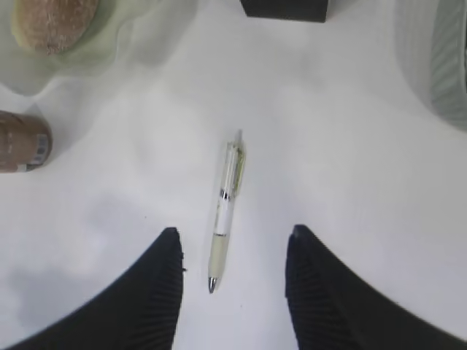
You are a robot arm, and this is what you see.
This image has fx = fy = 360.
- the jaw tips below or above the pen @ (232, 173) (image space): below
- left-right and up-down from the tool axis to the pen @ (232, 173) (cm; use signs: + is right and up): [0.4, -6.9]
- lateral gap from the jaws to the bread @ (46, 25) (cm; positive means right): -15.4
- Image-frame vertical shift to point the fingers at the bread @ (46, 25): up
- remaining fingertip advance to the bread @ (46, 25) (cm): 23.5
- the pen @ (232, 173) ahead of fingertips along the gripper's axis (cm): 18.7
